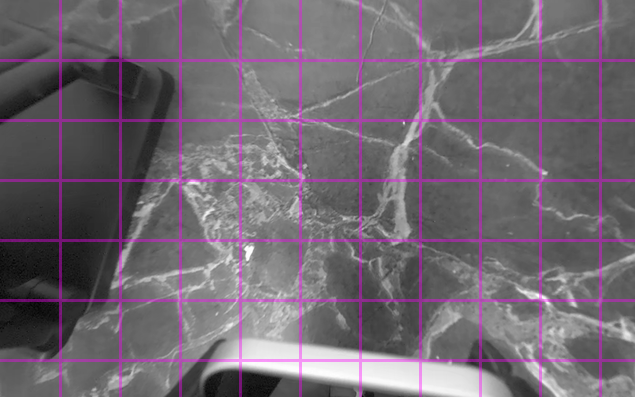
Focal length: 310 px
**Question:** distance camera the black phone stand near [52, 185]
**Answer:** 15.7 cm

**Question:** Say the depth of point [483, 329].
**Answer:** 13.5 cm

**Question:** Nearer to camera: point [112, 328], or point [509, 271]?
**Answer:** point [509, 271]

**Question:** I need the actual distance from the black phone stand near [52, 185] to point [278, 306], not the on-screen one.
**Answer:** 11.7 cm

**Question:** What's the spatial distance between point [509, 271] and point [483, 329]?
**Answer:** 2.7 cm

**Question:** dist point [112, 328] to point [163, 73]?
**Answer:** 11.6 cm

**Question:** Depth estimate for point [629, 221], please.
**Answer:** 12.5 cm

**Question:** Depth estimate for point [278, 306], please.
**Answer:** 14.9 cm

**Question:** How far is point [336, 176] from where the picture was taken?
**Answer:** 14.3 cm

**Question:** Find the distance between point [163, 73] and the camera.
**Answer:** 15.0 cm

